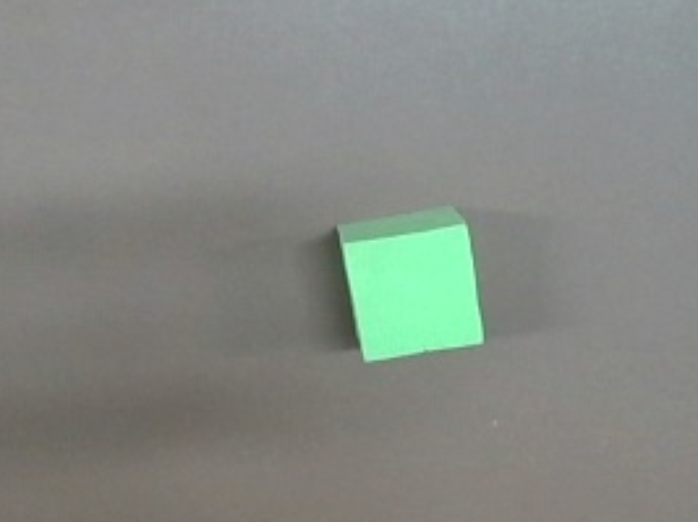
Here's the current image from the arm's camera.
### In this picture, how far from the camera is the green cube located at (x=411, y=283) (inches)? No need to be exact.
19 in

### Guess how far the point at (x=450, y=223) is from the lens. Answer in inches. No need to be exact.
19 in

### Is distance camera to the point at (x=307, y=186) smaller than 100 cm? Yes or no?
yes

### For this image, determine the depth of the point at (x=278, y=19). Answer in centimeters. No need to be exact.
52 cm

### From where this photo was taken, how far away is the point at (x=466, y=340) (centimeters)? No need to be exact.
49 cm

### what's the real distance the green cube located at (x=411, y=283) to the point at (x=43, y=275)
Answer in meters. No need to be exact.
0.20 m

